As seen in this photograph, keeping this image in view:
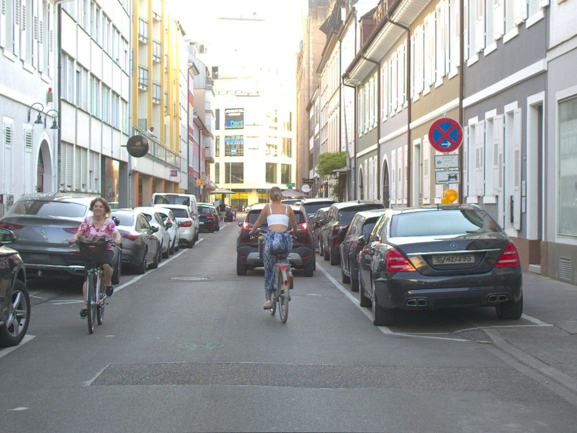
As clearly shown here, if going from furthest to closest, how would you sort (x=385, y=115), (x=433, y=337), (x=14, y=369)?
1. (x=385, y=115)
2. (x=433, y=337)
3. (x=14, y=369)

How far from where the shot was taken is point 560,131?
22.7m

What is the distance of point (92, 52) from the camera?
140 ft

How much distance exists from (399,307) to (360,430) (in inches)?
264

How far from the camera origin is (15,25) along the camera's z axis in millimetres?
30038

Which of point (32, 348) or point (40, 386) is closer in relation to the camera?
point (40, 386)

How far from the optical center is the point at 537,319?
52.9 ft

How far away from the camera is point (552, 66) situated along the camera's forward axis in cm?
2322

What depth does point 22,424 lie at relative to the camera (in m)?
8.58

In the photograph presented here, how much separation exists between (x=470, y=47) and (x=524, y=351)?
20.7m

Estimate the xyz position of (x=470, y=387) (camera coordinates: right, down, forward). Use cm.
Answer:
(156, 146, 1065)

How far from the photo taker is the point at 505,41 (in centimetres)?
2849

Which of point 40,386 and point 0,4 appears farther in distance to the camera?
point 0,4

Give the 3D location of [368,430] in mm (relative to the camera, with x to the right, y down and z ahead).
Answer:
(545, 1440, 8388)

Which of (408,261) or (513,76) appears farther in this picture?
(513,76)

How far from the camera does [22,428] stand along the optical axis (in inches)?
334

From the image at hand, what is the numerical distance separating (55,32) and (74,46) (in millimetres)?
2138

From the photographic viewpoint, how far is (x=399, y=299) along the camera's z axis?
14.8 meters

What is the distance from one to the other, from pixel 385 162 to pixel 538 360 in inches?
1755

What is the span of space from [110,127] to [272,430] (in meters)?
40.3

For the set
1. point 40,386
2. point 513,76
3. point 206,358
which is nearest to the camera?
point 40,386

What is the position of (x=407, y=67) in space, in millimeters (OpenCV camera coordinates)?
(4560, -5673, 47412)

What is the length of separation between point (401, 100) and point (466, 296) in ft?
117
